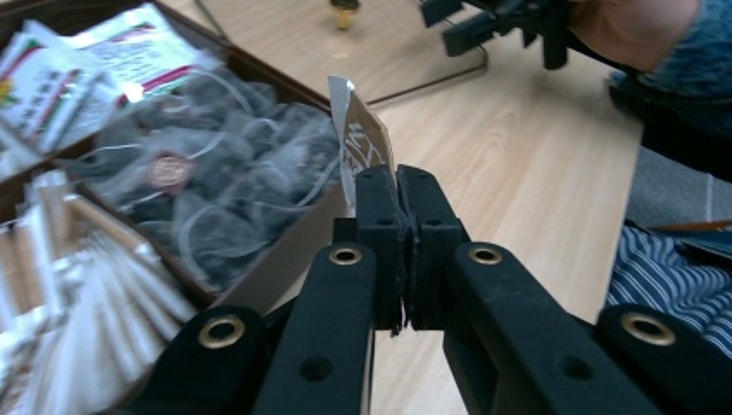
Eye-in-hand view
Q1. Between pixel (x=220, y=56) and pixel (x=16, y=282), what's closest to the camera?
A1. Pixel (x=16, y=282).

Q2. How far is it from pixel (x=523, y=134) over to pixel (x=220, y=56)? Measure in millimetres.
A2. Approx. 261 millimetres.

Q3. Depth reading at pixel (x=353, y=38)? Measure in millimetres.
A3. Approx. 391 millimetres.

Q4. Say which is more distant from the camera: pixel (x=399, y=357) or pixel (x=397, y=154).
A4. Pixel (x=397, y=154).

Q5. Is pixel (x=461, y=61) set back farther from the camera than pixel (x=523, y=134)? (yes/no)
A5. Yes.

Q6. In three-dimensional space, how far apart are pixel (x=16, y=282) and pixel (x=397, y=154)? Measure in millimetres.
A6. Approx. 237 millimetres.

